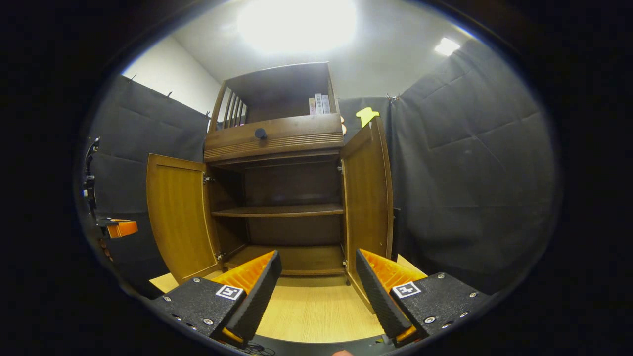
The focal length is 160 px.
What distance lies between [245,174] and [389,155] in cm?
116.8

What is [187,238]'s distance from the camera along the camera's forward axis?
1.233ft

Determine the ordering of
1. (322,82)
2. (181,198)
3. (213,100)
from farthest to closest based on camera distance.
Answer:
1. (213,100)
2. (322,82)
3. (181,198)

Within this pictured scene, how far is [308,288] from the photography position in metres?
0.504

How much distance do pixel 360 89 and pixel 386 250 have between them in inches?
70.78

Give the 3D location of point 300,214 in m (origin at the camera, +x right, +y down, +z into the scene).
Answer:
(-0.056, 0.120, 0.502)

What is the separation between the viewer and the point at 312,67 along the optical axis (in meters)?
0.638

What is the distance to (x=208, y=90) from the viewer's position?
1358 millimetres

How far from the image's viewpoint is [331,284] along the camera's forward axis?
1.734 feet

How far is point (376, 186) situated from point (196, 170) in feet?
1.876

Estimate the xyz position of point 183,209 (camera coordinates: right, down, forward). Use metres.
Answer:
(-0.444, 0.105, 0.378)

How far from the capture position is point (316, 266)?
1.813 feet

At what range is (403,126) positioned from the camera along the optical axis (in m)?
1.112

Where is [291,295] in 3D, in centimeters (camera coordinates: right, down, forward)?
(-10.0, 48.5, 44.5)

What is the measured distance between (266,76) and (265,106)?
10.63 inches

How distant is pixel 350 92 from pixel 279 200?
1486 mm

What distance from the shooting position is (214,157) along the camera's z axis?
493 mm

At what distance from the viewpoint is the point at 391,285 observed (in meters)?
0.076

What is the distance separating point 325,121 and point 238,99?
0.671m

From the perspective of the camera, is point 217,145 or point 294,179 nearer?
point 217,145

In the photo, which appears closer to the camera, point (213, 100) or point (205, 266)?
point (205, 266)

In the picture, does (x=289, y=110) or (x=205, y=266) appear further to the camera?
(x=289, y=110)

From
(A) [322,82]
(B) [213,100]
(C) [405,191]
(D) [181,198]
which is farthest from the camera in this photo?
(B) [213,100]
